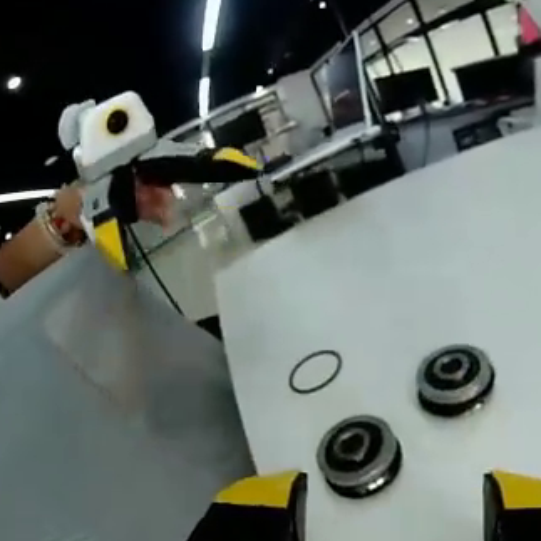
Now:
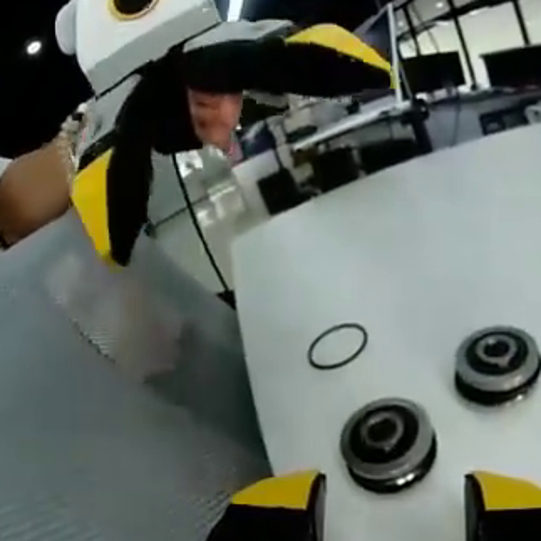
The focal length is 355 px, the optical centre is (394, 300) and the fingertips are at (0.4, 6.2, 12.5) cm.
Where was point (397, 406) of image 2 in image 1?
[365, 422]
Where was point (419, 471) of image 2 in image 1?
[387, 477]
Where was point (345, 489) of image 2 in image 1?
[323, 495]
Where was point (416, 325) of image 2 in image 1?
[384, 348]
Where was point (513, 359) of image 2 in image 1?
[466, 374]
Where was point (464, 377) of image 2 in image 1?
[425, 393]
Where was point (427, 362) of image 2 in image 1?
[394, 381]
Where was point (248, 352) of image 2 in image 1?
[235, 380]
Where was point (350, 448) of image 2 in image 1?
[326, 460]
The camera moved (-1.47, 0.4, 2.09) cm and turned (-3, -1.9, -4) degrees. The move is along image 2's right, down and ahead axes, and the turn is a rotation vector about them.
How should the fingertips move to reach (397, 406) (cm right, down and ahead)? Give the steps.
Match in image 1: (365, 422)
Lens distortion: too large to triangulate
Depth by eye ≈ 15.7 cm
Right of the camera = (x - centre x) · depth / focal length = (397 - 394) · 15.7 / 355 = 0.1 cm
Down from the camera = (y - centre y) · depth / focal length = (406 - 300) · 15.7 / 355 = 4.7 cm
Offset = (right, down, depth) - fingertips = (0.1, 4.7, 15.7) - (0.4, 6.2, 12.5) = (-0.3, -1.5, 3.2) cm
Between the fingers? no
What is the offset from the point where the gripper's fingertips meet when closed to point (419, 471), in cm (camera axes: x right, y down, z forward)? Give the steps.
Match in image 1: (387, 477)
Lens distortion: too large to triangulate
Depth by eye ≈ 13.4 cm
Right of the camera ≈ 1.0 cm
Down from the camera ≈ 7.0 cm
Offset = (right, down, depth) - fingertips = (1.0, 7.0, 13.4) - (0.4, 6.2, 12.5) = (0.6, 0.8, 0.9) cm
Between the fingers? maybe
